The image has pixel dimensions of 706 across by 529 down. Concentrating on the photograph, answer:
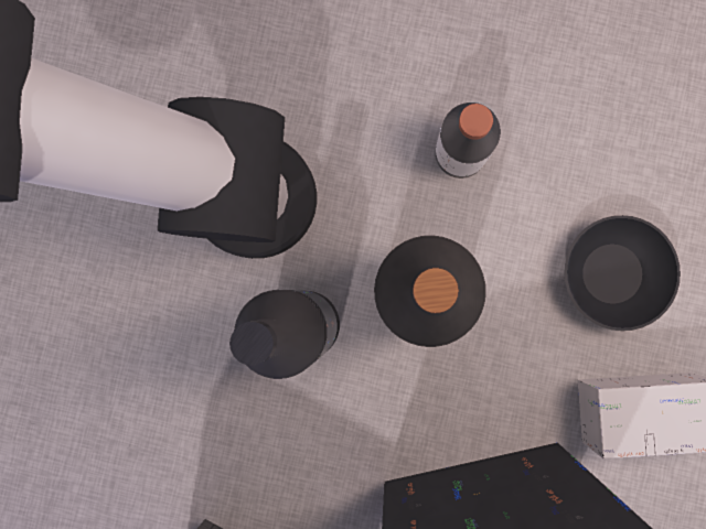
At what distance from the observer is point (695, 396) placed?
689 mm

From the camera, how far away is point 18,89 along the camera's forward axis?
421 mm

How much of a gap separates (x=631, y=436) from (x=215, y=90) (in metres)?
0.577

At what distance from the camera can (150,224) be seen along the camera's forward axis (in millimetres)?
809

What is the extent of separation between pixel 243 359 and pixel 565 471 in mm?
348

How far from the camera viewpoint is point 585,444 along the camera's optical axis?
0.759m

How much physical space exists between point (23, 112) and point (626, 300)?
0.614 meters

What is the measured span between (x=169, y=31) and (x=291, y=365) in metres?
0.446

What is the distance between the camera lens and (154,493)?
0.796 meters

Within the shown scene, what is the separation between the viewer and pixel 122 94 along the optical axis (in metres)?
0.513

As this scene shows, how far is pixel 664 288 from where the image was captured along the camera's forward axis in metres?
0.751

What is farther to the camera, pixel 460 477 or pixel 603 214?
pixel 603 214

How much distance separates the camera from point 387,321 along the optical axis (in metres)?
0.552

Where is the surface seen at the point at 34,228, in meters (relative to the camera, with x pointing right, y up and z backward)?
(-0.355, 0.040, -0.817)

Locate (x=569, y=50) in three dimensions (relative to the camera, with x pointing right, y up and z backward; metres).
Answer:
(0.244, 0.241, -0.790)

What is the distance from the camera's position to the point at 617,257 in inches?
30.46

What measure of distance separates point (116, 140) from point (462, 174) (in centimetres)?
39.2

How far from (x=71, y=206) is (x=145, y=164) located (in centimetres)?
34.2

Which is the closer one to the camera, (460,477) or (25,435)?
(460,477)

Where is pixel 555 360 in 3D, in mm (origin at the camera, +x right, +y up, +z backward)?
(224, -107, -777)
